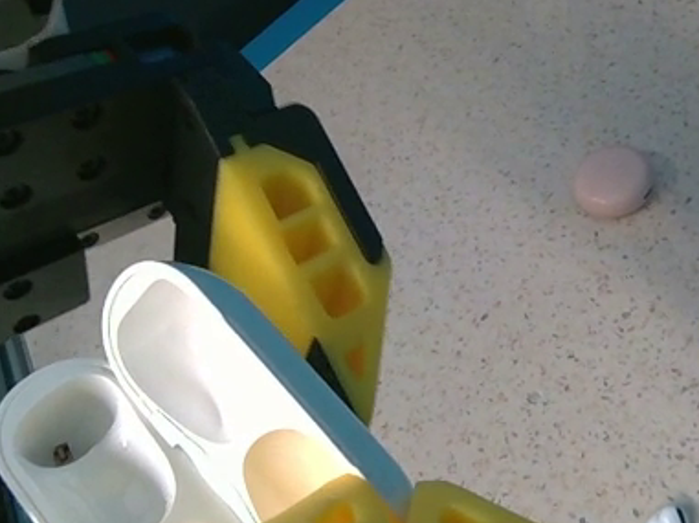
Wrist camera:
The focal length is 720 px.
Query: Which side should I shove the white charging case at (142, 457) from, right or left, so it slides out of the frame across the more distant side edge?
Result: left
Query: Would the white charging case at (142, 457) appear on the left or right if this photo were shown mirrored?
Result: right
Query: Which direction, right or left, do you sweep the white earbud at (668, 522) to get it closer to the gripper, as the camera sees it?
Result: left
